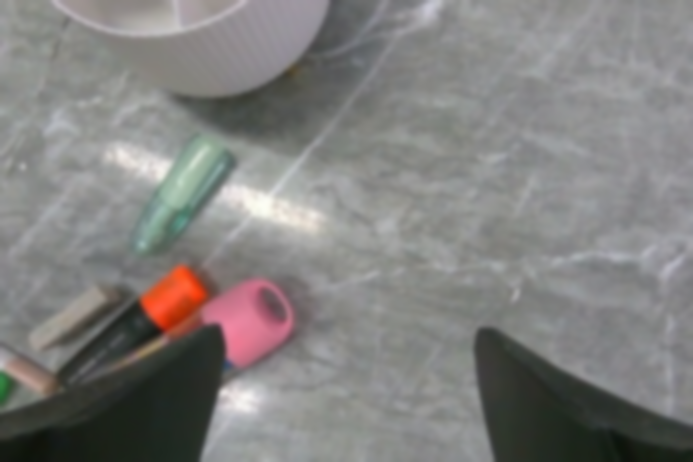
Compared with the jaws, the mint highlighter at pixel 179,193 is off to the left.
